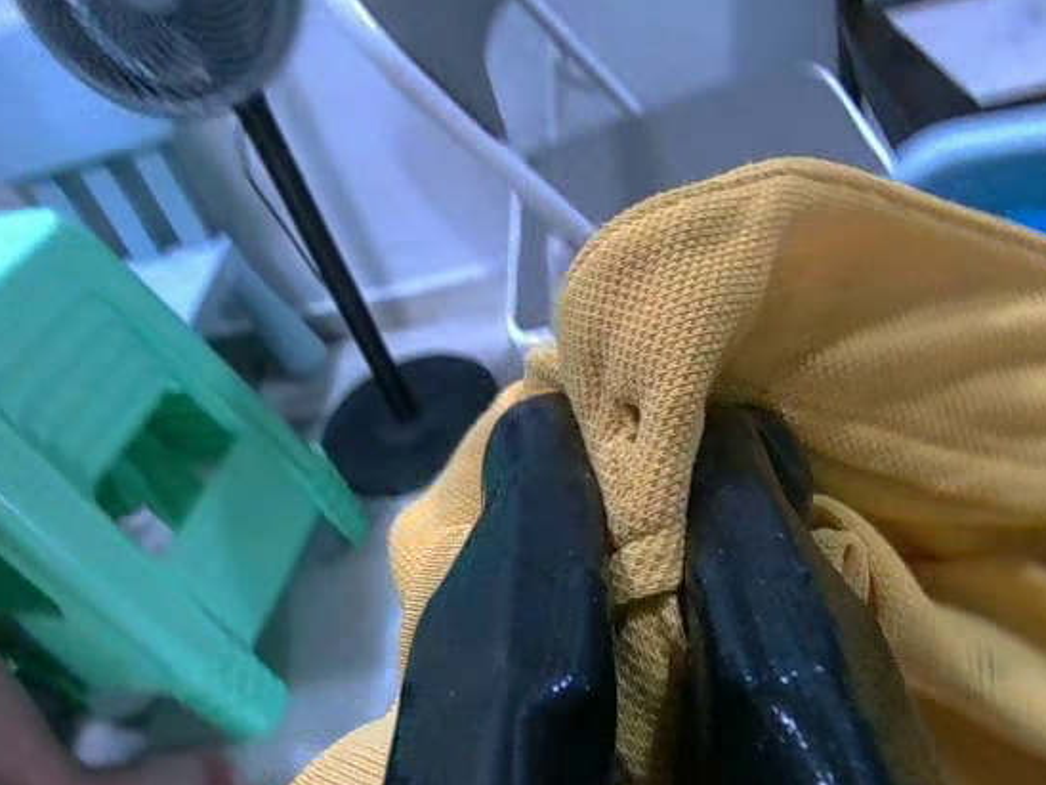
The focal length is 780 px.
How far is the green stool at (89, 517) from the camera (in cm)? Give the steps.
Real size ~ 35.3 cm
Opposite edges: (21, 628), (198, 340)
Apparent size = sqrt((198 - 21)**2 + (628 - 340)**2) = 338 px
Depth = focal length * real size / apparent size = 780 * 35.3 / 338 = 81.5 cm
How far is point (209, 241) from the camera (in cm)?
123.8
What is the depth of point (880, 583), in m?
0.096
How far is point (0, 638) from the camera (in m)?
0.870
